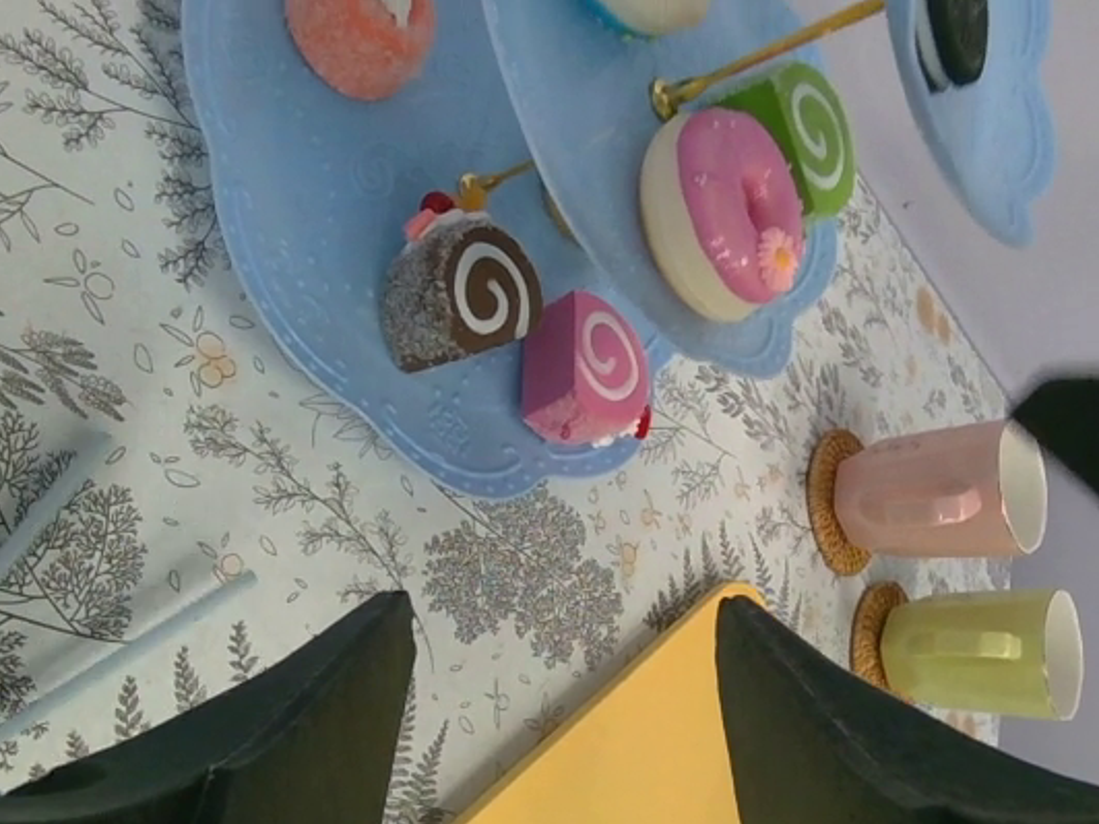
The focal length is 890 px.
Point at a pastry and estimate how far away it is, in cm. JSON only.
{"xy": [724, 215], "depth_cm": 27.1}
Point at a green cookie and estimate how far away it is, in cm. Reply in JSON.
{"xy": [790, 98], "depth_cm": 31.0}
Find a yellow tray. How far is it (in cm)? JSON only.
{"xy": [620, 789], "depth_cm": 41.6}
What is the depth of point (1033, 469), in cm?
54.4
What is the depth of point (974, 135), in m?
0.246
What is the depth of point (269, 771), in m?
0.082
